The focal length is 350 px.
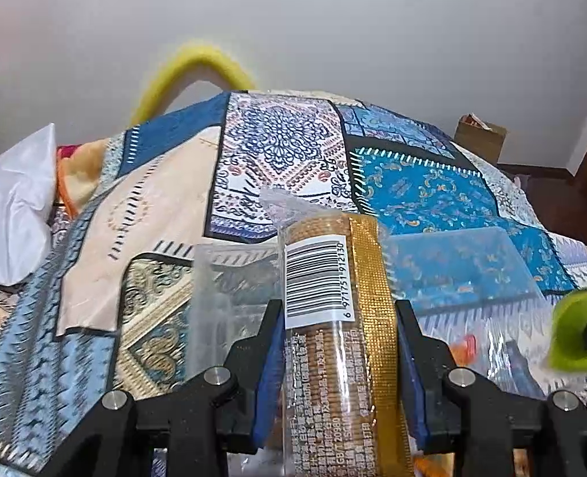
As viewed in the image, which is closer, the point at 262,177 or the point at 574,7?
the point at 262,177

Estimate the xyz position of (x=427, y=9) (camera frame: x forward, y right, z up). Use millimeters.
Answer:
(1050, 477, 866)

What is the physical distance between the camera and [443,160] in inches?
19.23

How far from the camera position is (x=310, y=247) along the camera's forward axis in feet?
0.39

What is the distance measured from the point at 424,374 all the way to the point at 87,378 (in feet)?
0.90

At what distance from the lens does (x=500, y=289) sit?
0.31m

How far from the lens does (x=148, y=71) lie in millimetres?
1099

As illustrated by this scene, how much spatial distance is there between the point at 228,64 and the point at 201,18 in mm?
200

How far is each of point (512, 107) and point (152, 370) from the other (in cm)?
179.0

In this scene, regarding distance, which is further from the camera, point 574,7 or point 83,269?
point 574,7

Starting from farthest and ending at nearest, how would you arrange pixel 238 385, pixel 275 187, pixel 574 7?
pixel 574 7
pixel 275 187
pixel 238 385

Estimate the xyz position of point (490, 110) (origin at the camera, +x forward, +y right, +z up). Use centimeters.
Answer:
(138.9, 91.6, 60.6)

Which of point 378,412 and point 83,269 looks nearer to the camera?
point 378,412

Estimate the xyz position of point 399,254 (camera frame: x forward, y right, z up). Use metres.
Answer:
(0.337, 0.105, -0.016)

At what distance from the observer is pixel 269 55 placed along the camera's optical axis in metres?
1.14

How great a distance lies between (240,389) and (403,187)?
40.1cm

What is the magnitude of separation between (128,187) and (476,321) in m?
0.42

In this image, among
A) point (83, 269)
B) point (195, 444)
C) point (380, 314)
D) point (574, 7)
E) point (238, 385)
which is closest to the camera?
point (195, 444)

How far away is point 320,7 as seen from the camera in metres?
1.03

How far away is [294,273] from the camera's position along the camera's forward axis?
116 mm

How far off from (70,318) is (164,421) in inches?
10.89

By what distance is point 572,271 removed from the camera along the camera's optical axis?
346 mm

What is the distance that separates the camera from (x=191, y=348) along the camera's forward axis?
7.75 inches
